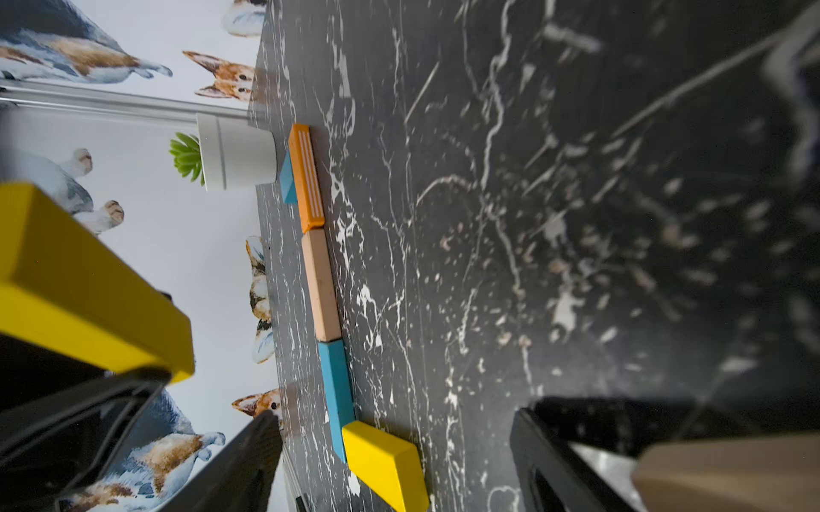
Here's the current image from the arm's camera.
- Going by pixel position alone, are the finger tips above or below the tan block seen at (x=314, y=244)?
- below
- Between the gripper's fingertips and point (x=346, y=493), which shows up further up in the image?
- the gripper's fingertips
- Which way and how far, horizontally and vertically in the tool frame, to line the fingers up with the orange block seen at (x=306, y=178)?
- 7.5 cm to the left and 3.9 cm up
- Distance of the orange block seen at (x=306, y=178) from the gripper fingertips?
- 18.8 cm
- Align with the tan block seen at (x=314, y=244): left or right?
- left
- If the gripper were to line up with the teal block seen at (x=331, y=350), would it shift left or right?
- left
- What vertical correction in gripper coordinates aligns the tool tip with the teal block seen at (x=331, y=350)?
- 7.0 cm down
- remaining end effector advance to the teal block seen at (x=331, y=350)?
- 10.6 cm
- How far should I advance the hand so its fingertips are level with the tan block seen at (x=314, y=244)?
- 14.6 cm
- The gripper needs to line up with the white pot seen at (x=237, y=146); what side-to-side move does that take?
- 20.6 cm to the left
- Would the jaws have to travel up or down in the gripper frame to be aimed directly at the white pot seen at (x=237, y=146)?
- up
